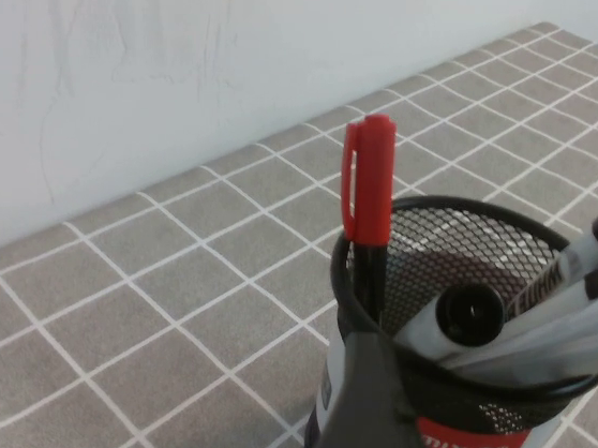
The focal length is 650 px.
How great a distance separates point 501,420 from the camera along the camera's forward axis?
0.185 meters

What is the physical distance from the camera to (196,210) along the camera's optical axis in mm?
385

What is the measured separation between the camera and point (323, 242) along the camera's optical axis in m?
0.373

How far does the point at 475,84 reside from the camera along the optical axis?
56.0cm

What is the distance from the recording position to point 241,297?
331 millimetres

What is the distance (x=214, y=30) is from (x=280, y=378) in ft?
0.676

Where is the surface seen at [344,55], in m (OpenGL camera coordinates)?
(0.033, 0.123, -0.480)

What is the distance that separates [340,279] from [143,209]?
20.9 centimetres

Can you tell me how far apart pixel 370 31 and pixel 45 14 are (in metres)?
0.256

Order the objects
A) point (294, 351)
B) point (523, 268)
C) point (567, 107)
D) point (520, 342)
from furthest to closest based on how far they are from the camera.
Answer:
point (567, 107) → point (294, 351) → point (523, 268) → point (520, 342)

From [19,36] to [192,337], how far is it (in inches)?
6.26

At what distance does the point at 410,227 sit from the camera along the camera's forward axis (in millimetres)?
243

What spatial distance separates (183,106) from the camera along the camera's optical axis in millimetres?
391

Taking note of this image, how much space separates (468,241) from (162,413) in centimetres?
14.4

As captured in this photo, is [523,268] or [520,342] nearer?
[520,342]

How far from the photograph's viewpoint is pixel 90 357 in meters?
0.291

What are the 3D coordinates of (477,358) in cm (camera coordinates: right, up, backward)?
(5.3, -4.0, -19.6)

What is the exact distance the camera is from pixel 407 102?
522mm

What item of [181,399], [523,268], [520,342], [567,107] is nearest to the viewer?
[520,342]

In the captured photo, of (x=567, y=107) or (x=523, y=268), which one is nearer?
(x=523, y=268)

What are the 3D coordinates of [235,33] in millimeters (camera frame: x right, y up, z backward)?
(-38, 114, -393)

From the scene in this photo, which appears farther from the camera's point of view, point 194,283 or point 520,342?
point 194,283

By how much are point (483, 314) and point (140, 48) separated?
0.860ft
